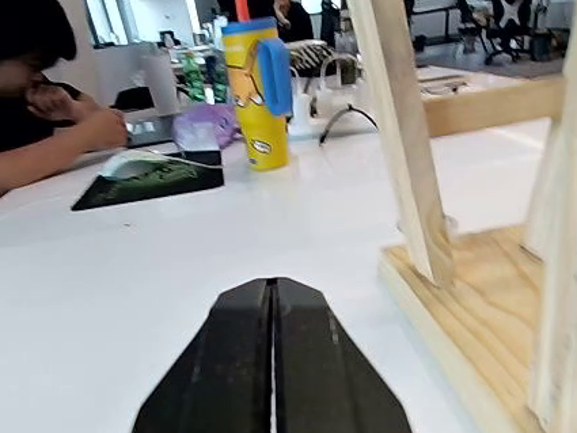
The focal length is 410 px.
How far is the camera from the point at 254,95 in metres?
0.64

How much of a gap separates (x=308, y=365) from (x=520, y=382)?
0.641ft

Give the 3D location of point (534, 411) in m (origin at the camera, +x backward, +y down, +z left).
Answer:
(-0.188, 0.091, -0.113)

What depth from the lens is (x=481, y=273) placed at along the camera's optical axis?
0.30 meters

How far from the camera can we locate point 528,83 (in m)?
0.28

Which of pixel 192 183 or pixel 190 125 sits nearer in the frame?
pixel 192 183

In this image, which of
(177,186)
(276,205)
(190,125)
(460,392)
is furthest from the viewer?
(190,125)

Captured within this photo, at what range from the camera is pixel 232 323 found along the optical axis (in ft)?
0.24

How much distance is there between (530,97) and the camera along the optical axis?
0.28 meters

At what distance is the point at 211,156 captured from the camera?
0.80 metres

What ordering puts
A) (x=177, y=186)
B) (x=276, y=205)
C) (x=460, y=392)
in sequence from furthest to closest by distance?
1. (x=177, y=186)
2. (x=276, y=205)
3. (x=460, y=392)

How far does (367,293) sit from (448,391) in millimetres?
111

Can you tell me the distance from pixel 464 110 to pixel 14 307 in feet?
1.37

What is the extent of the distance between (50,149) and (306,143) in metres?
0.51

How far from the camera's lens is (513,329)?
0.25 m

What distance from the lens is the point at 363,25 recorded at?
261 mm

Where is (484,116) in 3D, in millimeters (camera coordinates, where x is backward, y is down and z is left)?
(-276, -62, -123)

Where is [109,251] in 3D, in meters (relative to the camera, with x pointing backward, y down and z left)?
(-0.471, 0.042, 0.211)

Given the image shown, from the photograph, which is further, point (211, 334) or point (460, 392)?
point (460, 392)

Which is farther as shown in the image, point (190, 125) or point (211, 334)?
point (190, 125)

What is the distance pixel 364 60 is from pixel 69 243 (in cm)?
42.0

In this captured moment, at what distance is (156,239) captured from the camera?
0.49 m

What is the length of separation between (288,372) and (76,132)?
0.91 m
